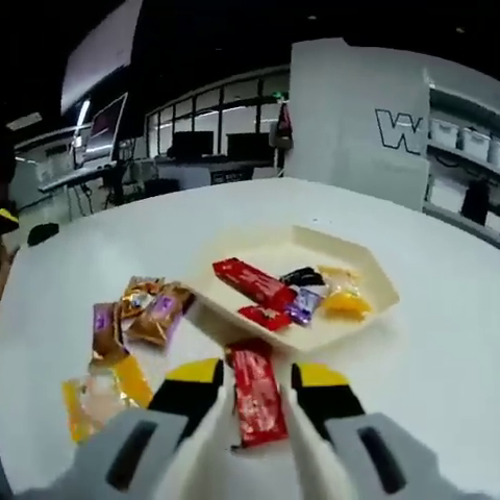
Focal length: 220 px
Would you mind estimating how wide the red snack bar at pixel (263, 289) is? (in inches) Round it.
1 inch.
Which one is more distant from the lens: the yellow snack packet at pixel (96, 396) or the tray at pixel (277, 250)?
The tray.
